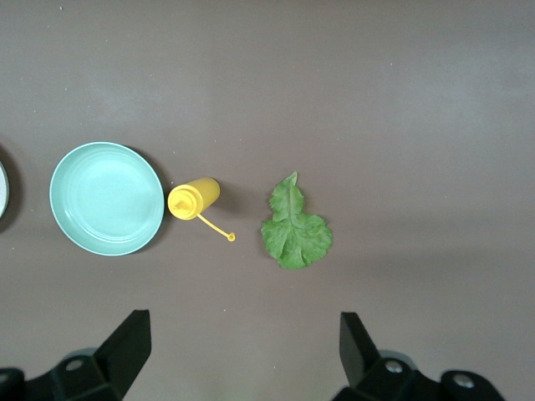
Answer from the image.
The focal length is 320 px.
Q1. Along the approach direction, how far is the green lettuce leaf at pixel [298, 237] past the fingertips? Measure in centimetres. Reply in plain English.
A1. Along the tool axis, the green lettuce leaf at pixel [298, 237] sits beyond the tool tip by 39.8 centimetres.

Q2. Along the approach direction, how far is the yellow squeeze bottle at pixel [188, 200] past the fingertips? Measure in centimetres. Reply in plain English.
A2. Along the tool axis, the yellow squeeze bottle at pixel [188, 200] sits beyond the tool tip by 25.9 centimetres.

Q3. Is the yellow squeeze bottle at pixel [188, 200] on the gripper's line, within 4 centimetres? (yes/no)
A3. no

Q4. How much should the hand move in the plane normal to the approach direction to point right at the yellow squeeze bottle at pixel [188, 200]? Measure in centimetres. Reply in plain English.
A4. To line the gripper up with the yellow squeeze bottle at pixel [188, 200] in its own frame, it should move 9.1 centimetres left and 3.2 centimetres up.

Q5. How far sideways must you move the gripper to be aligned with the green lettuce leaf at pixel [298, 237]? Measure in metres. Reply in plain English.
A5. To line the gripper up with the green lettuce leaf at pixel [298, 237], it needs to move 0.064 metres right.

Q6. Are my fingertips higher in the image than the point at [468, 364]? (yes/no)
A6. Yes.

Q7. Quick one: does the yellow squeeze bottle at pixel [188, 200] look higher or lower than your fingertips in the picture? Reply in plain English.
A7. The yellow squeeze bottle at pixel [188, 200] is higher in the picture.

